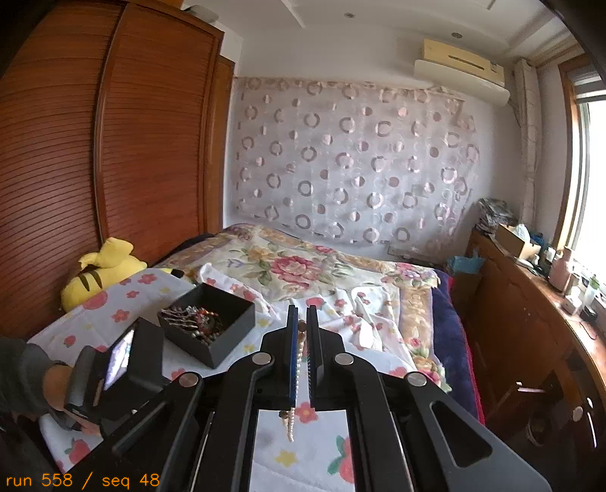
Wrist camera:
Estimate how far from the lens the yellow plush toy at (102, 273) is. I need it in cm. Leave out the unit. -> 62
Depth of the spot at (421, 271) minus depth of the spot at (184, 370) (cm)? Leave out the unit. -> 94
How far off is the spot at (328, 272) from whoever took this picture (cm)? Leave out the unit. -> 121
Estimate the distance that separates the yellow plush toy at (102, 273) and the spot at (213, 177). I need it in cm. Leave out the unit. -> 172
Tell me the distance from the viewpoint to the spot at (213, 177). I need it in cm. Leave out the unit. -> 212
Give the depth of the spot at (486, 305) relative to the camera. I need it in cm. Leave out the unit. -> 123
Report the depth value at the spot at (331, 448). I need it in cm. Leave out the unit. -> 22
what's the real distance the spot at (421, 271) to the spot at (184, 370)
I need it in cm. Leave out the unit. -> 130
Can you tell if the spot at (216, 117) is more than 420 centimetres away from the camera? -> no
